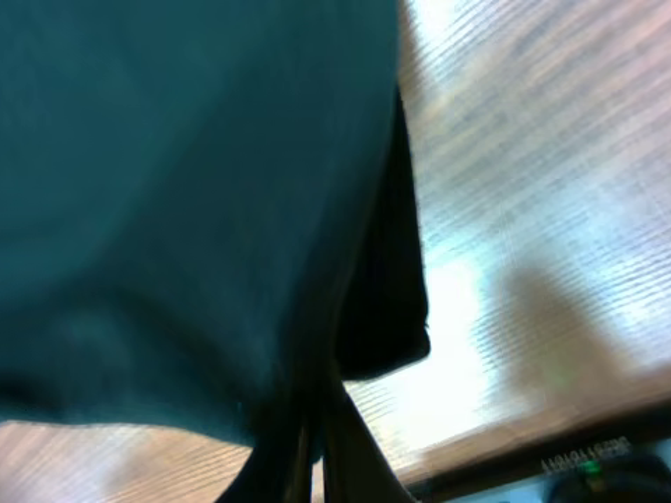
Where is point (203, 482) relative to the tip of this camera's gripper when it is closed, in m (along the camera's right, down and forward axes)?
(-0.098, 0.145, 0.252)

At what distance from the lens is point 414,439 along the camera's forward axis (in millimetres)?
292

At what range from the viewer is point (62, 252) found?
0.28 m

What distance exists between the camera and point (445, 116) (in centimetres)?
20.6

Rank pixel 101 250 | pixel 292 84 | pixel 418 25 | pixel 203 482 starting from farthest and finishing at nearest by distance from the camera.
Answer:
pixel 203 482 → pixel 101 250 → pixel 292 84 → pixel 418 25

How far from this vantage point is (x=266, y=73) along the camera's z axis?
0.22m

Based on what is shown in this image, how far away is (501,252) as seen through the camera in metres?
0.23

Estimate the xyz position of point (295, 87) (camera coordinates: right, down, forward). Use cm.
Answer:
(-1.9, -7.9, 21.7)

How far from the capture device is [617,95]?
192mm

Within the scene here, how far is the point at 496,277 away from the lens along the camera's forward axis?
0.24 m

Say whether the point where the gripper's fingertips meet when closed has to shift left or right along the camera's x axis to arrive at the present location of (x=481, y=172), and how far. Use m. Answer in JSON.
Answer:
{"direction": "right", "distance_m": 0.072}

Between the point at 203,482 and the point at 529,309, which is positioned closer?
the point at 529,309

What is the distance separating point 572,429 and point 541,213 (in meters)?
0.12

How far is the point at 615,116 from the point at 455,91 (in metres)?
0.07

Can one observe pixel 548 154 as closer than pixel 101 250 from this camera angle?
Yes

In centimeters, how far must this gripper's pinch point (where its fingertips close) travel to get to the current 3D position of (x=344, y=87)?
16.2

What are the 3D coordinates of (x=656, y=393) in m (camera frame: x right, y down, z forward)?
(0.159, 0.070, 0.231)

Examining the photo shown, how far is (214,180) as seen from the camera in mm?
246

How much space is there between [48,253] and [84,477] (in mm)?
212

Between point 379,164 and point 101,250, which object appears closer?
point 379,164

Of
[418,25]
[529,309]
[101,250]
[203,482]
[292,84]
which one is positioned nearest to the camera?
[418,25]

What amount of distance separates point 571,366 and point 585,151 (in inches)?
4.64

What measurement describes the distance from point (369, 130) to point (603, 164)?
0.10 m

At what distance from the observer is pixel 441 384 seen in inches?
10.64

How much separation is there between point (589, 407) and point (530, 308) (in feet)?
0.20

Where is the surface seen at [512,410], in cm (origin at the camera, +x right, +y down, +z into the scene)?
(10.3, 9.3, 27.0)

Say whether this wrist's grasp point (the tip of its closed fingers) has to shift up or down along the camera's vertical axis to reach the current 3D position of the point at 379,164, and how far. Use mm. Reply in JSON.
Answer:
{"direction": "up", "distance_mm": 77}
